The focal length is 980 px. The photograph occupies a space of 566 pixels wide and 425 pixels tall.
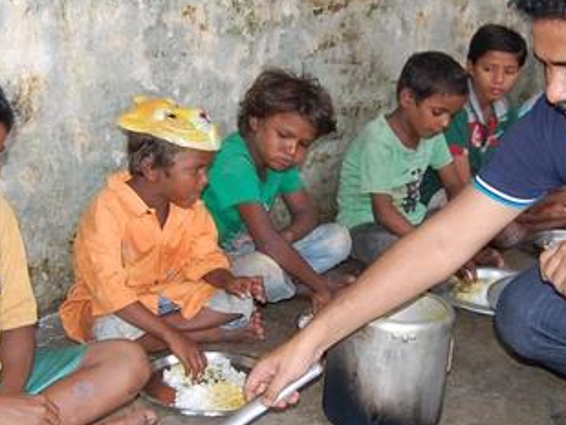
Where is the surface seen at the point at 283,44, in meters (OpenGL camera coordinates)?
(0.00, 0.71, -4.16)

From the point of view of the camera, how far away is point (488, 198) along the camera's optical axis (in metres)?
2.45

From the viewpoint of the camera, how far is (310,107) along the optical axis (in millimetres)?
3512

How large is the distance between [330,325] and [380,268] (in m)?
0.20

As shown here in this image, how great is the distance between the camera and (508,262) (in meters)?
4.41

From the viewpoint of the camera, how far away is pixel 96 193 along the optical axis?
3569mm

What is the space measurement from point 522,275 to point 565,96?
80 cm

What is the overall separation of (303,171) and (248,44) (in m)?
0.76

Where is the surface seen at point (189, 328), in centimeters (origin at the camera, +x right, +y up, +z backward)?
(-32, -39, -332)

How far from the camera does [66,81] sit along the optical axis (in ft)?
11.0

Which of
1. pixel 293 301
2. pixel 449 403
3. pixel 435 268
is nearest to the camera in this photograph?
pixel 435 268

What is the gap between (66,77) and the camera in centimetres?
335

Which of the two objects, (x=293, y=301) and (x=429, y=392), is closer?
(x=429, y=392)

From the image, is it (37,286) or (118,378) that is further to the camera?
(37,286)

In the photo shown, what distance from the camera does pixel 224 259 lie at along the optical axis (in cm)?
340

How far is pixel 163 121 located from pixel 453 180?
1748 millimetres

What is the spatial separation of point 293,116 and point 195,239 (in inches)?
22.9

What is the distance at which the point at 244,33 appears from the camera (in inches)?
156

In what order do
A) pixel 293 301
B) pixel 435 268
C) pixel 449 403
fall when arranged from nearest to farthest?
pixel 435 268, pixel 449 403, pixel 293 301

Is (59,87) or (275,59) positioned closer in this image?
(59,87)

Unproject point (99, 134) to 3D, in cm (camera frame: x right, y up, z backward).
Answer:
(-65, 28, -350)

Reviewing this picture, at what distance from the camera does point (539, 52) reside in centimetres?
216

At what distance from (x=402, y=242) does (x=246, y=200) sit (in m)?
1.22
